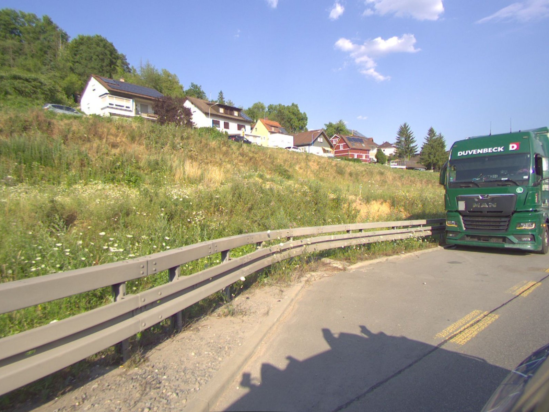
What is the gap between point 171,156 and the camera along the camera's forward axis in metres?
22.4

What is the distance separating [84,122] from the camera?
864 inches

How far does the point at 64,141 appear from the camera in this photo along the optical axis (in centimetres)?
1989

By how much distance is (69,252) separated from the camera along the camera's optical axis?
5317mm

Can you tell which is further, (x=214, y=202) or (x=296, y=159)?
(x=296, y=159)

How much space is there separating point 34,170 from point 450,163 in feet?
58.2

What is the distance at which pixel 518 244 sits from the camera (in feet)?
34.1

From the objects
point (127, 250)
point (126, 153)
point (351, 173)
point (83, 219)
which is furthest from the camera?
point (351, 173)

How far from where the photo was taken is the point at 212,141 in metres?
32.2

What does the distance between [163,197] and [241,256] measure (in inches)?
103

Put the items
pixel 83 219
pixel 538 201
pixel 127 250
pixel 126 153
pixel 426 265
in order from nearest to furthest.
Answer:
1. pixel 127 250
2. pixel 83 219
3. pixel 426 265
4. pixel 538 201
5. pixel 126 153

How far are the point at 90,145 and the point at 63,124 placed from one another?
6.90ft

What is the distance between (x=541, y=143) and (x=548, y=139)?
1516 millimetres

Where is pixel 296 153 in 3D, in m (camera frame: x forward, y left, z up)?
(49.05, -3.06, 7.28)

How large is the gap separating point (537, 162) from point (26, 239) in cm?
1420

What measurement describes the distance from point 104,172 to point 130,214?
40.7ft

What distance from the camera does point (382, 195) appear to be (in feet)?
74.6

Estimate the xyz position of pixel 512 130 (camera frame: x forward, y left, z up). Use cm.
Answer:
(1221, -806, 248)

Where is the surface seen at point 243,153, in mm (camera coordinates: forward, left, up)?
(34938, 3298, 5229)

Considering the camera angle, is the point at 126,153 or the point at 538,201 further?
the point at 126,153

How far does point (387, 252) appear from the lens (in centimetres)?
1000

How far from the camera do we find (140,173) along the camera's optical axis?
19.6 meters

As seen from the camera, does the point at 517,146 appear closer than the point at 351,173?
Yes
